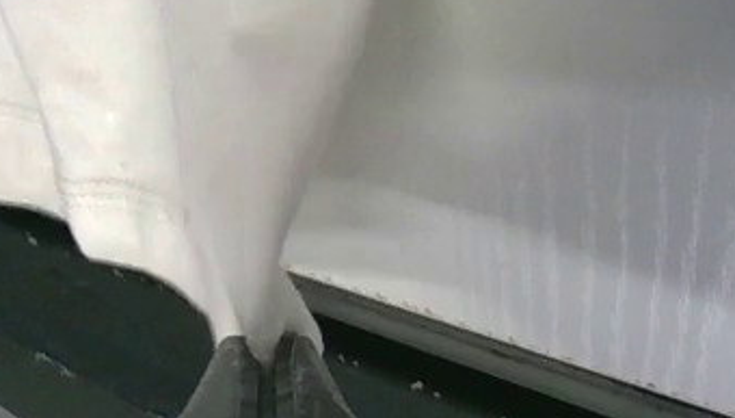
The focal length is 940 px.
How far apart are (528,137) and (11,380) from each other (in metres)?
0.306

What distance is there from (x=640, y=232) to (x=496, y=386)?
56 millimetres

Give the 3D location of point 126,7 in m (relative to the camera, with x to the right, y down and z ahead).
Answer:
(-0.050, -0.041, 0.187)

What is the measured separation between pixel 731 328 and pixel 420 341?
68mm

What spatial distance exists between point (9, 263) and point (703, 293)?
24.2 cm

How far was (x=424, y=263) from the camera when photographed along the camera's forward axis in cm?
18.9

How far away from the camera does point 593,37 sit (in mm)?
138

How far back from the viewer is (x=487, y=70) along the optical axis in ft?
0.498

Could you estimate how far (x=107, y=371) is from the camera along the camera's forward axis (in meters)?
0.325

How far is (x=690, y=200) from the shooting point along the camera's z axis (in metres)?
0.146

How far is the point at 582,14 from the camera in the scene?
0.446 feet

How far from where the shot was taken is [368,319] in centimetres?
21.1

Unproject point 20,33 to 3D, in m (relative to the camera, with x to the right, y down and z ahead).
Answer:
(-0.079, -0.040, 0.204)

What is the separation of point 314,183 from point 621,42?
78mm

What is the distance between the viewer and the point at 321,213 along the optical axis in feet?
0.657

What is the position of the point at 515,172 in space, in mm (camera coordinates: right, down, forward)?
(24, -6, 162)

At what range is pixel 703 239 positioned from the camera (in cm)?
14.9

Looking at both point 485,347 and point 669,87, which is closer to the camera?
point 669,87

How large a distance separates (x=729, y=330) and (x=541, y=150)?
0.137ft
